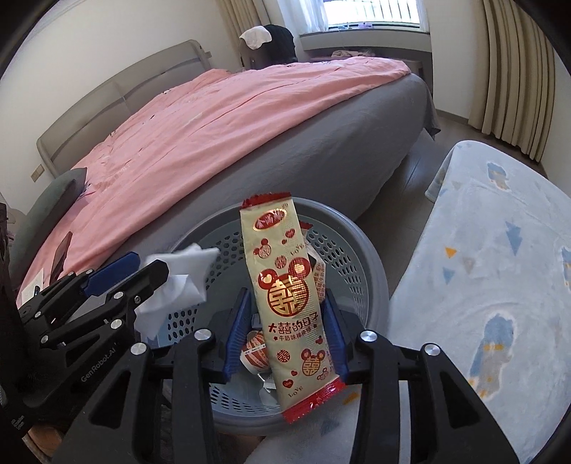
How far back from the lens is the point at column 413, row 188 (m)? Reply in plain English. About 0.890 m from the camera.
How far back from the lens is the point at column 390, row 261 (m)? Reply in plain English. About 0.703 m from the camera.
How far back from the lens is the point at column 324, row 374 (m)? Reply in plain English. About 0.104 m from the camera.
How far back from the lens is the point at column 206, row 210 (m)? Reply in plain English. About 0.302 m from the camera.
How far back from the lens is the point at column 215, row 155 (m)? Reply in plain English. About 0.324 m from the camera.
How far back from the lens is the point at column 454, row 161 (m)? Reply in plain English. About 0.275 m from the camera.
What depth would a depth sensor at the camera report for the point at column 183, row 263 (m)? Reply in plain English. Close to 0.169 m.
